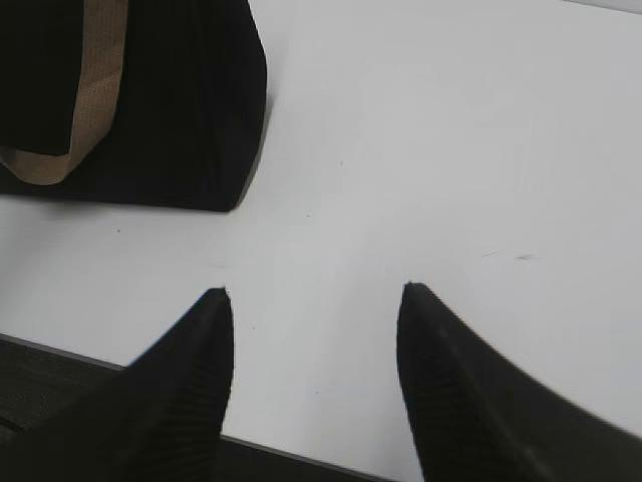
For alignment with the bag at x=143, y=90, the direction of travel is left.
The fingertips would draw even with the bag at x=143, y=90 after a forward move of 0.235 metres.
